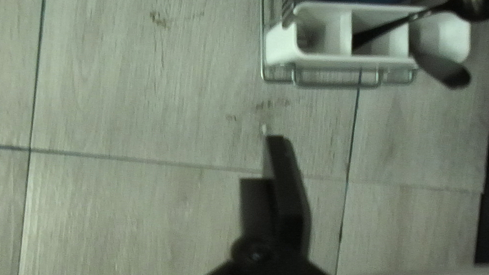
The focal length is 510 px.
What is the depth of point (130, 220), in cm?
47.8
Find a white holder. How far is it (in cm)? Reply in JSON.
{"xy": [309, 44], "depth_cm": 43.4}
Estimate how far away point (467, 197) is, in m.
0.554
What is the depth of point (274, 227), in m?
0.116
